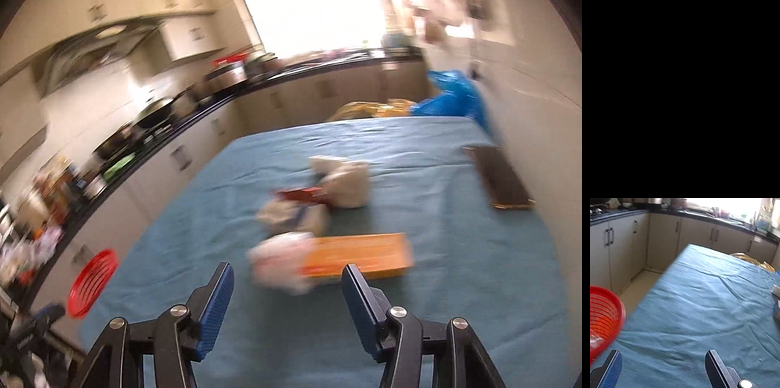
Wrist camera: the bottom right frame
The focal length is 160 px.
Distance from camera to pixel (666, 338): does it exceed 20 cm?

Yes

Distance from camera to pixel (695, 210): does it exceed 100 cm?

Yes

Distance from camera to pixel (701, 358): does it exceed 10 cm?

Yes

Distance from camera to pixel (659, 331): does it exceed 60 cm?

No

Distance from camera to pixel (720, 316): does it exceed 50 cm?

No

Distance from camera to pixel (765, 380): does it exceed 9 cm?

Yes

